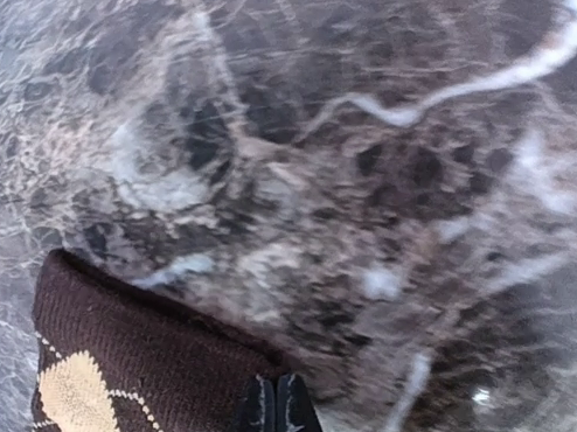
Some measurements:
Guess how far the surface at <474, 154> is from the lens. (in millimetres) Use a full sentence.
The distance from the camera to the surface at <474, 154> is 77 mm.
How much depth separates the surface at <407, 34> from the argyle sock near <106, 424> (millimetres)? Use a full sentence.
The additional distance from the camera to the argyle sock near <106, 424>, beyond the surface at <407, 34>, is 24 mm.
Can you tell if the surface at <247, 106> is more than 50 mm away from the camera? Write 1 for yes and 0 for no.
1
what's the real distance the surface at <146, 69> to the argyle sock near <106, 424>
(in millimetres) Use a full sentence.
distance from the surface at <146, 69> to the argyle sock near <106, 424> is roughly 103 mm
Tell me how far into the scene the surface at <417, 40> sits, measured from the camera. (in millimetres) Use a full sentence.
In this image, the depth of the surface at <417, 40> is roughly 77 mm.
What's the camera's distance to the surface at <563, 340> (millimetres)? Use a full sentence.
The surface at <563, 340> appears at a camera distance of 76 mm.
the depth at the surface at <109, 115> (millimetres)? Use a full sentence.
In camera coordinates, the surface at <109, 115> has a depth of 96 mm.
